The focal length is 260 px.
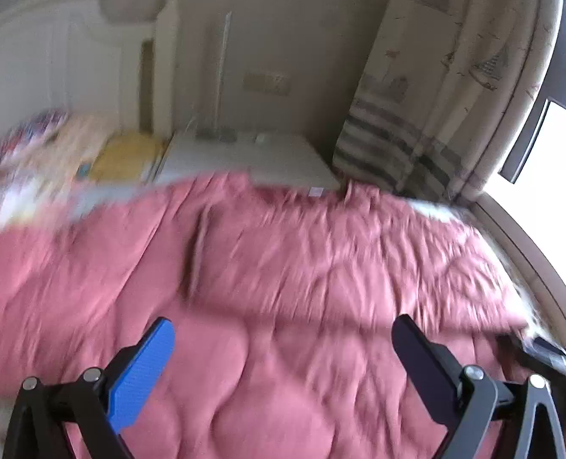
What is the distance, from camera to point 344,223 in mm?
314

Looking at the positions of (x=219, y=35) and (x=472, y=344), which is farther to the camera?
(x=219, y=35)

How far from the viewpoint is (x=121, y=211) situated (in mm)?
250

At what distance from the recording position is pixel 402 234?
0.318 m

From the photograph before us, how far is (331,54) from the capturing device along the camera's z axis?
85.6cm

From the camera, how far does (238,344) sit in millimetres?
173

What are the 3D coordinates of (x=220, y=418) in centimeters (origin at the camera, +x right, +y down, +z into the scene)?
(-3.9, 11.7, 13.0)

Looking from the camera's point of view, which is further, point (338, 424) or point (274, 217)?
point (274, 217)

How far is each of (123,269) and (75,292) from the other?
0.049 metres

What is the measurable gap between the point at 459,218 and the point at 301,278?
0.421 meters

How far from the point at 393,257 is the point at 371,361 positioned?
0.134 metres

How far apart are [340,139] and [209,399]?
86.6 cm

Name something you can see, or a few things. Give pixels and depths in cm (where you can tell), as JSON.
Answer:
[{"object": "striped curtain", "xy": [433, 93], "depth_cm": 57.6}, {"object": "white headboard", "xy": [29, 71]}, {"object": "pink quilted cover", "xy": [285, 271], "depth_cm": 23.6}, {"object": "pale nightstand", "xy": [250, 157], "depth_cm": 81.1}]

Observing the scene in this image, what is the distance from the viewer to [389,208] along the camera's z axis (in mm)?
362

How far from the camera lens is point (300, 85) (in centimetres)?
93.0

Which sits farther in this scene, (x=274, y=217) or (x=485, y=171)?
(x=485, y=171)

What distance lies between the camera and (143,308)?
6.80 inches

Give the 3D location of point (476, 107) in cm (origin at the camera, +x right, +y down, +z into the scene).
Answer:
(44.6, -29.1, 43.7)
